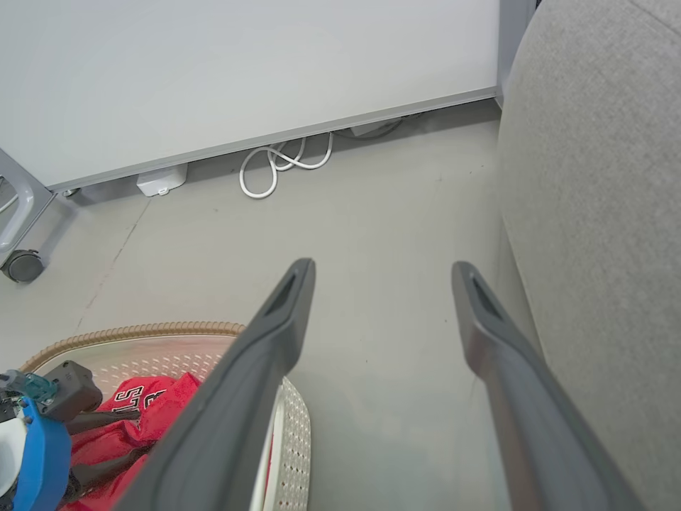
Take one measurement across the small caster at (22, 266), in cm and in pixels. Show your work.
Real size ≈ 6.7 cm
Endpoints: (9, 279), (37, 252)
Size in pixels = sqrt((37 - 9)^2 + (279 - 252)^2) = 39 px
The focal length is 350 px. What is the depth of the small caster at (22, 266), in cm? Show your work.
Distance = focal length * real size / size in pixels = 350 * 6.7 / 39 = 60.1 cm
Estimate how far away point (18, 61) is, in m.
0.500
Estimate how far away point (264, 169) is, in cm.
70.5
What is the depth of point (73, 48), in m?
0.497
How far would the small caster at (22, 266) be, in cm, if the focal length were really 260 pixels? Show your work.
Distance = focal length * real size / size in pixels = 260 * 6.7 / 39 = 44.7 cm
